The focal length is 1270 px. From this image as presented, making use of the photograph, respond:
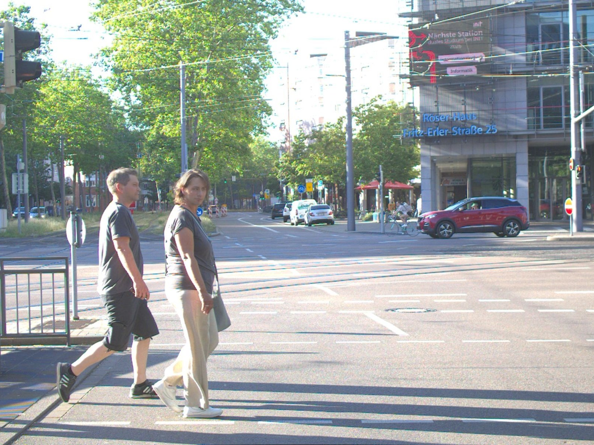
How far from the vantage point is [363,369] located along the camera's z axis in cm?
1195

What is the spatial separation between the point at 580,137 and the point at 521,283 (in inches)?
1732

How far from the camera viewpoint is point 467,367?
39.2ft

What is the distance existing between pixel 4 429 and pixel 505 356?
5882 millimetres

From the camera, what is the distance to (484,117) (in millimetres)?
65982

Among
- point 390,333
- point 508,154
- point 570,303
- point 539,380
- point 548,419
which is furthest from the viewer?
point 508,154

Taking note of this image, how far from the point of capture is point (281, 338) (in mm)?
14741

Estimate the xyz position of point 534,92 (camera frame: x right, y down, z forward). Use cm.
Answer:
(1239, -672, 6633)

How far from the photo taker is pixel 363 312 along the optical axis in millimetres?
17992

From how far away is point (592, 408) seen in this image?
954 centimetres

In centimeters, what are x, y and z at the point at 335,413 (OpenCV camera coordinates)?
(29, 140, 937)

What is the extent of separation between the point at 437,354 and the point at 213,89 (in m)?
56.9

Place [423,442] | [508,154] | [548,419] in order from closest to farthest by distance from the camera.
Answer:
[423,442] → [548,419] → [508,154]

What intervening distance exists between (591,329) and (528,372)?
13.7 feet

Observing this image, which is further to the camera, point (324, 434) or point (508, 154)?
point (508, 154)

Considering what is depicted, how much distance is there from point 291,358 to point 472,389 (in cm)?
262

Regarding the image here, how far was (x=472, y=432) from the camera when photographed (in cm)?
856

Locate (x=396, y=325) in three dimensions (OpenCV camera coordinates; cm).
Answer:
(126, 130, 1606)

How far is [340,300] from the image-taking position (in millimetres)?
20340

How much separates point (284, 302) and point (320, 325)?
12.9 feet

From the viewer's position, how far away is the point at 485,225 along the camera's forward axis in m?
50.1

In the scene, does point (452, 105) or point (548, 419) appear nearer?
point (548, 419)
